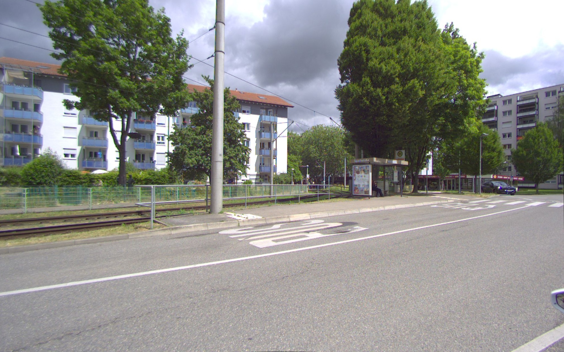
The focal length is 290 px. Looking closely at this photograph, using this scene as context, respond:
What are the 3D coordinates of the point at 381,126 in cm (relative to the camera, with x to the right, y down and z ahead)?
(668, -342, 1991)

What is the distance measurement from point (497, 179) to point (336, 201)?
61.7m

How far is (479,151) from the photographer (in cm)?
2831

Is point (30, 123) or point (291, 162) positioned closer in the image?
point (30, 123)

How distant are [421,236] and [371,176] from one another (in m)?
15.7

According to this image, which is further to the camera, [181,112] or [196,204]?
[181,112]

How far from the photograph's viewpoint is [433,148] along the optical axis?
31.5m

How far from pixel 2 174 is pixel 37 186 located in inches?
357

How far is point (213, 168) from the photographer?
994cm

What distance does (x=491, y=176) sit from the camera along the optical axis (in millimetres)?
58249

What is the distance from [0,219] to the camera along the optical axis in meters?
9.78

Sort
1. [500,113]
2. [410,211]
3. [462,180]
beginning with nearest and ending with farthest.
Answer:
1. [410,211]
2. [462,180]
3. [500,113]

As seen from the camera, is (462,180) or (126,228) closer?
(126,228)

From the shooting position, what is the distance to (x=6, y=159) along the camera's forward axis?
33.4 metres

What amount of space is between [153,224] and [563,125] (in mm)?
65938

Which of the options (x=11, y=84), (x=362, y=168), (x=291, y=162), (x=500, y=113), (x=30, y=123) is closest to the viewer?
(x=362, y=168)

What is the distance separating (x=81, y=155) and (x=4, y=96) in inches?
410

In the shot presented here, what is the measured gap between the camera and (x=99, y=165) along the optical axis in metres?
39.7

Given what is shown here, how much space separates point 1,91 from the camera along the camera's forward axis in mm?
34727

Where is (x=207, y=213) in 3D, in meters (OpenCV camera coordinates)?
(-2.46, 1.09, 9.28)

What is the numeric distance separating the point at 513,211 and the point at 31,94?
47497 millimetres

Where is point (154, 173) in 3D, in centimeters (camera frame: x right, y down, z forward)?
(-1316, -44, 2946)

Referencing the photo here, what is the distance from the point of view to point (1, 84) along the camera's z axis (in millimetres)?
33280
